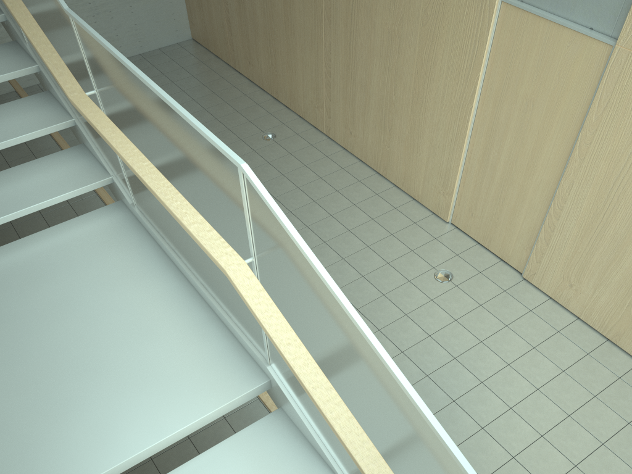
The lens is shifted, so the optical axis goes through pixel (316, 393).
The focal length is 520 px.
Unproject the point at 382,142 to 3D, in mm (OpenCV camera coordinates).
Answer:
(742, -2815, 5864)

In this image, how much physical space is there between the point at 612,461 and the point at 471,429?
1.06 m

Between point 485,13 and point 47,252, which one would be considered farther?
point 485,13

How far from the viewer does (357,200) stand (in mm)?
5897

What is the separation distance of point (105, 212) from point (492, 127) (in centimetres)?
338

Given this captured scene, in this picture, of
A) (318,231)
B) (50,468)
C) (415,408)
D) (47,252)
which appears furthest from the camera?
(318,231)

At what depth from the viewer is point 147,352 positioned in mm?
2612

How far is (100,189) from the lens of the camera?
464cm

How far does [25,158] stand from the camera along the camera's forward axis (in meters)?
6.51

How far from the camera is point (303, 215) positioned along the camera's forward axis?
577 cm

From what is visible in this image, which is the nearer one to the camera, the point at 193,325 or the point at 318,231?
the point at 193,325

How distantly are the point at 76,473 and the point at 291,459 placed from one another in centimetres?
93

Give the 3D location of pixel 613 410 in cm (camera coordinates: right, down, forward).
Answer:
(240, 14, 424)

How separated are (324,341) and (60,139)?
4803mm

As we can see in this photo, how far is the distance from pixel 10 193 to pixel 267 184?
343 centimetres

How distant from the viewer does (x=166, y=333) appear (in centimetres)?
268

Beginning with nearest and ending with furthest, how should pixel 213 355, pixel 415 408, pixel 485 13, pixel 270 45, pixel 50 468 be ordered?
pixel 415 408
pixel 50 468
pixel 213 355
pixel 485 13
pixel 270 45

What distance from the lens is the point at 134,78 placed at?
207cm

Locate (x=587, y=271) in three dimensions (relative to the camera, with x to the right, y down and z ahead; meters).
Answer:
(2.33, -1.05, 4.50)

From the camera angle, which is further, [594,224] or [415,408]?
[594,224]

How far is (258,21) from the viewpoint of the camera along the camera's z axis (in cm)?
671

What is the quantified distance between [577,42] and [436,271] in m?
2.08

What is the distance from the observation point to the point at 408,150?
220 inches
